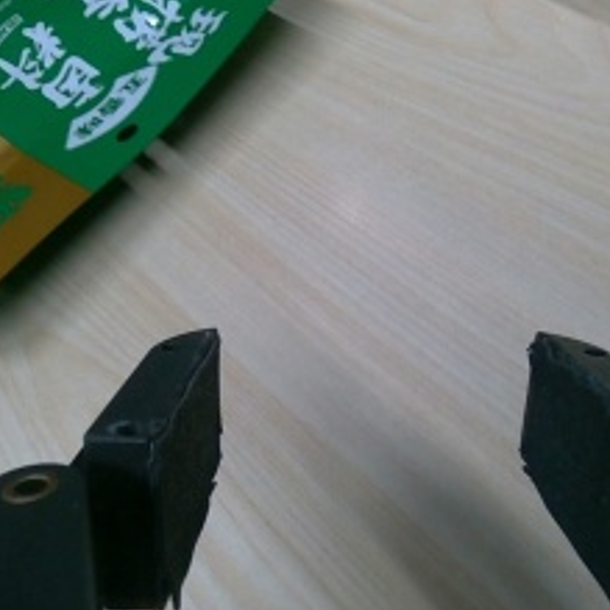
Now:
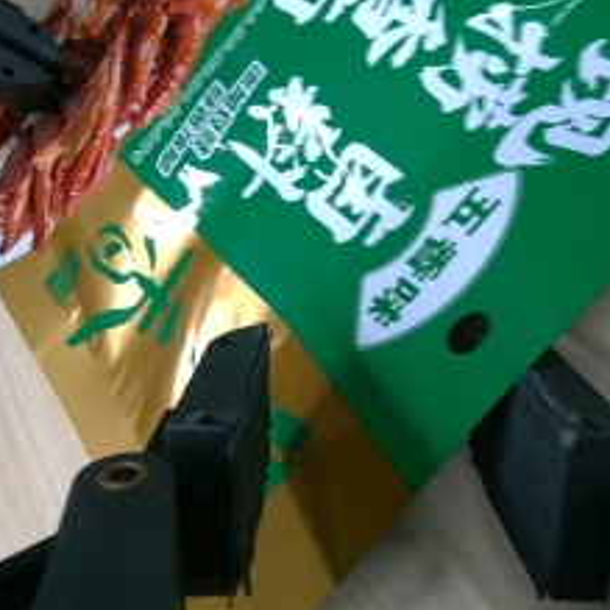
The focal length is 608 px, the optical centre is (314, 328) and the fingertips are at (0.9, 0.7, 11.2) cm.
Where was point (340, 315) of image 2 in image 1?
[57, 138]
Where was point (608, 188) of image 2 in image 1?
[193, 67]
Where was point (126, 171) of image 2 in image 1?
out of view
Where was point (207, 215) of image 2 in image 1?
out of view
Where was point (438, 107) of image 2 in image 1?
[122, 39]
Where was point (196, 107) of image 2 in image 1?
out of view
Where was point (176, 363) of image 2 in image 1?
out of view
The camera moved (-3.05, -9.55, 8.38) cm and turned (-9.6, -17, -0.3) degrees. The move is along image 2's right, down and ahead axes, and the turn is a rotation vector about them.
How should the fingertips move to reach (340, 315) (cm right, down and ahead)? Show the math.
Same point in image 1: (57, 138)
Lens distortion: small
Without the rotation = (57, 138) rotated by (9.6, 17, 0.3) degrees = (243, 38)
Shift in y = 38 - 315 = -277 px
Pixels from centre = 38 - 328 = -290 px
Depth = (focal length × move down - pixels from centre × move ahead) / shift = (608 × (-9.55) - (-290) × 8.38) / (-277) = (-5806.4 - (-2430.2)) / (-277) = -3376.2 / (-277) = 12.2 cm
Right of the camera = (x - centre x) × depth / focal length = (340 - 314) × 12.2 / 608 = 0.5 cm
Down from the camera = (y - centre y) × depth / focal length = (315 - 328) × 12.2 / 608 = -0.3 cm
From the fingertips = (right, down, depth) - fingertips = (0.5, -0.3, 12.2) - (0.9, 0.7, 11.2) = (-0.4, -1.0, 1.0) cm
Is that point where the fingertips would close? maybe
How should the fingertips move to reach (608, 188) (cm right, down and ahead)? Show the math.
Same point in image 1: (193, 67)
Lens distortion: small
Without the rotation = (193, 67) rotated by (9.6, 17, 0.3) degrees = (375, -60)
Shift in y = -60 - 188 = -248 px
Pixels from centre = -60 - 328 = -388 px
Depth = (focal length × move down - pixels from centre × move ahead) / shift = (608 × (-9.55) - (-388) × 8.38) / (-248) = (-5806.4 - (-3251.44)) / (-248) = -2554.96 / (-248) = 10.3 cm
Right of the camera = (x - centre x) × depth / focal length = (608 - 314) × 10.3 / 608 = 5.0 cm
Down from the camera = (y - centre y) × depth / focal length = (188 - 328) × 10.3 / 608 = -2.4 cm
From the fingertips = (right, down, depth) - fingertips = (5.0, -2.4, 10.3) - (0.9, 0.7, 11.2) = (4.1, -3.1, -0.9) cm
Is that point where the fingertips would close? no
